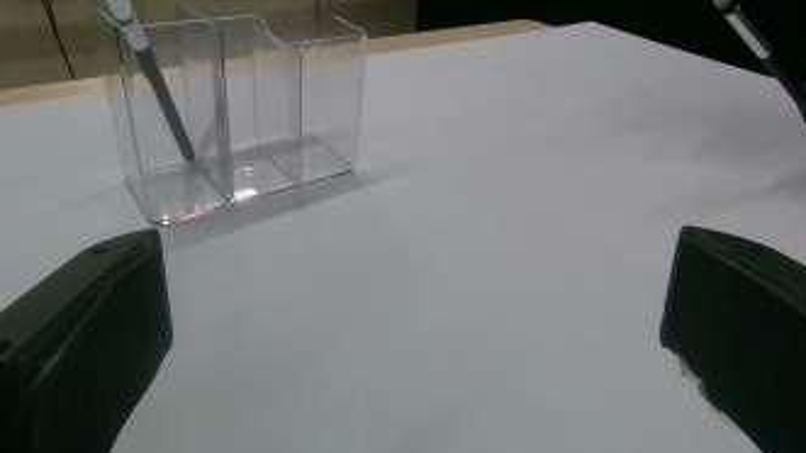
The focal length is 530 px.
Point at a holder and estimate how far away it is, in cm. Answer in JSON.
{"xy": [259, 52], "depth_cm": 25.0}
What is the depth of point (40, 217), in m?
0.27
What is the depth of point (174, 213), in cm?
27.0
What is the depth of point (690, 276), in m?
0.08
